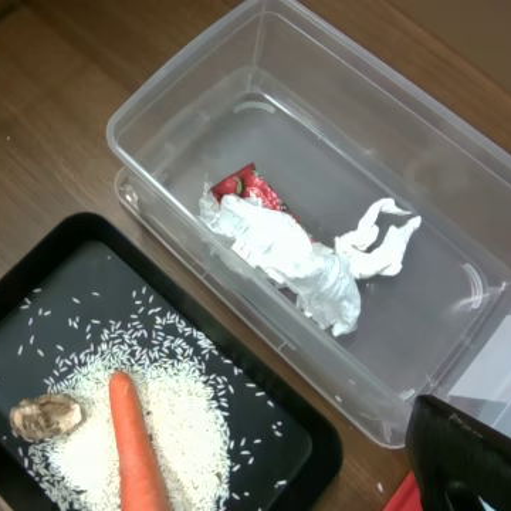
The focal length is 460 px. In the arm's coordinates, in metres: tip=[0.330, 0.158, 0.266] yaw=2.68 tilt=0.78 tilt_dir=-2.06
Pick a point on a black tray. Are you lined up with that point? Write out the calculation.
Black tray: at (84, 261)
Going straight down, the gripper lands at: (178, 411)
Gap right in the image ≈ -0.081 m
Gap up in the image ≈ 0.120 m
Image right, in the arm's axes = (cos(yaw), sin(yaw)) = (cos(2.68), sin(2.68)) = (-0.895, 0.445)
Image up, in the arm's axes = (-sin(yaw), cos(yaw)) = (-0.445, -0.895)
Move = gap right × image right + gap up × image up = -0.081 × (-0.895, 0.445) + 0.120 × (-0.445, -0.895) = (0.019, -0.143) m
Target = tip + move = (0.330, 0.158) + (0.019, -0.143) = (0.349, 0.015) m
Distance to move = √(0.019² + (-0.143)²) = 0.144 m
Lined up (within 0.02 m)? 0.144 ≥ 0.02, so no
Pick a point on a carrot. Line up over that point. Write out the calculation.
Carrot: at (135, 477)
Going straight down, the gripper lands at: (178, 411)
Gap right in the image ≈ -0.030 m
Gap up in the image ≈ -0.044 m
Image right, in the arm's axes = (cos(yaw), sin(yaw)) = (cos(2.68), sin(2.68)) = (-0.895, 0.445)
Image up, in the arm's axes = (-sin(yaw), cos(yaw)) = (-0.445, -0.895)
Move = gap right × image right + gap up × image up = -0.030 × (-0.895, 0.445) + (-0.044) × (-0.445, -0.895) = (0.046, 0.026) m
Target = tip + move = (0.330, 0.158) + (0.046, 0.026) = (0.376, 0.184) m
Distance to move = √(0.046² + 0.026²) = 0.053 m
Lined up before the move (within 0.02 m)? 0.053 ≥ 0.02, so no
